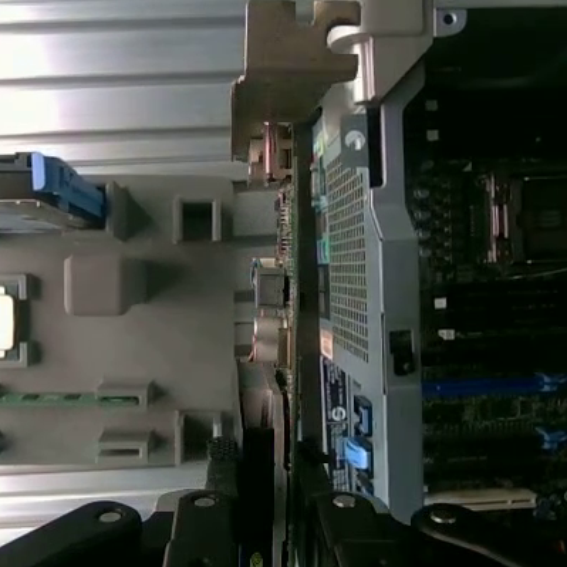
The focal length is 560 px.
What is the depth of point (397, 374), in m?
0.244
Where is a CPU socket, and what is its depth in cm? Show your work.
Pixel: (547, 209)
Edges: (545, 165), (549, 265)
Apparent size = √((549 - 545)² + (265 - 165)²) = 100 px
True size ≈ 7.0 cm
Depth = focal length × true size / apparent size = 560 × 7.0 / 100 = 39.2 cm
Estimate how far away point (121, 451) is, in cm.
38.6
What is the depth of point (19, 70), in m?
0.401
